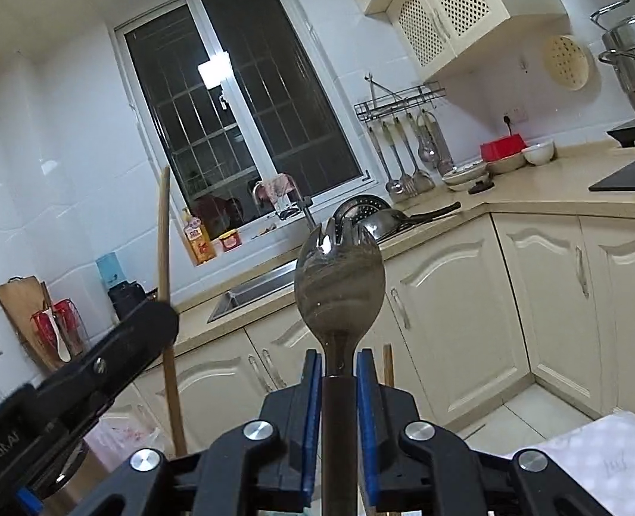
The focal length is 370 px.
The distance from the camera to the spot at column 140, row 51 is 153 centimetres.
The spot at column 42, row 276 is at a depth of 128 centimetres.
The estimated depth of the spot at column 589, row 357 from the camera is 84 centimetres.
